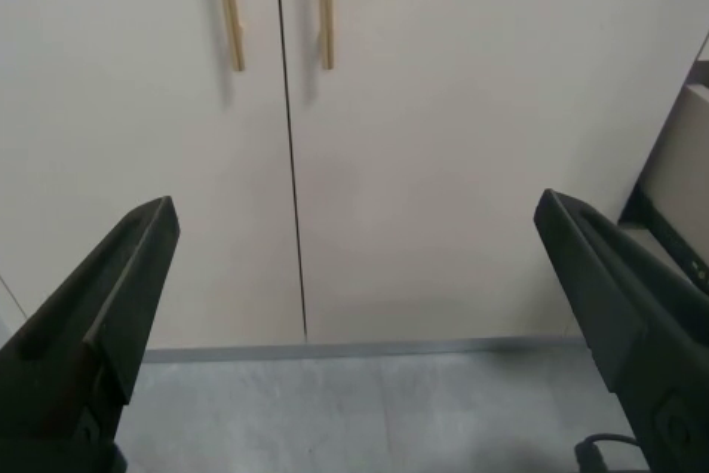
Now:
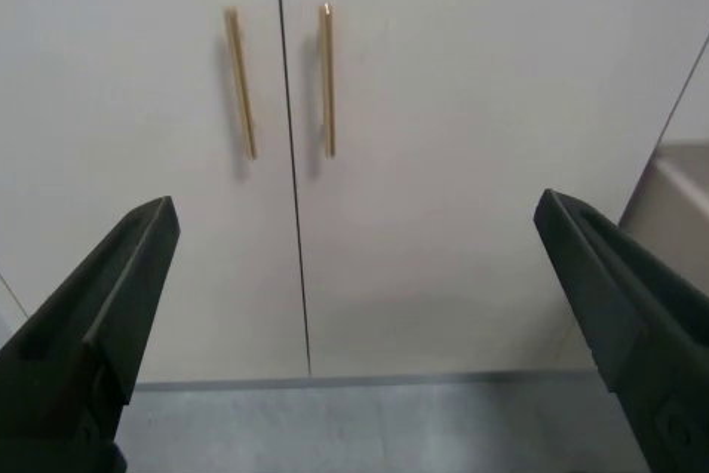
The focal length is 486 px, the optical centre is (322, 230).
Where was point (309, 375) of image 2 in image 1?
[306, 342]
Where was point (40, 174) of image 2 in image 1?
[4, 97]
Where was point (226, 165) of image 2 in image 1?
[211, 88]
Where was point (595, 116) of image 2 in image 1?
[622, 32]
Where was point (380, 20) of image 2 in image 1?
out of view
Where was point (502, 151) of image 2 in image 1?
[517, 75]
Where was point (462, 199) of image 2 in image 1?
[472, 133]
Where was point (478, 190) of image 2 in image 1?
[490, 123]
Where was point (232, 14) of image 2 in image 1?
out of view
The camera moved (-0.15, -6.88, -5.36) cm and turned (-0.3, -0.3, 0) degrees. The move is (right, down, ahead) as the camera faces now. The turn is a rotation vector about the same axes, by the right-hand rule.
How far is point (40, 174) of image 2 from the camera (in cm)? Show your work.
In image 1: (4, 97)
Lens distortion: small
Corrected for the turn = (4, 97) rotated by (0.3, 0.3, 0) degrees = (7, 95)
Disparity in y = 95 − 174 = -79 px
Pixels from centre = 95 − 230 = -135 px
Depth = (focal length × move down − pixels from centre × move ahead) / disparity = (486 × (-6.88) − (-135) × (-5.36)) / (-79) = (-3343.68 − 723.6) / (-79) = -4067.28 / (-79) = 51.5 cm
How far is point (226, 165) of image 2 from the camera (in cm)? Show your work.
In image 1: (211, 88)
Lens distortion: small
Corrected for the turn = (211, 88) rotated by (0.3, 0.3, 0) degrees = (214, 85)
Disparity in y = 85 − 165 = -80 px
Pixels from centre = 85 − 230 = -145 px
Depth = (focal length × move down − pixels from centre × move ahead) / disparity = (486 × (-6.88) − (-145) × (-5.36)) / (-80) = (-3343.68 − 777.2) / (-80) = -4120.88 / (-80) = 51.5 cm
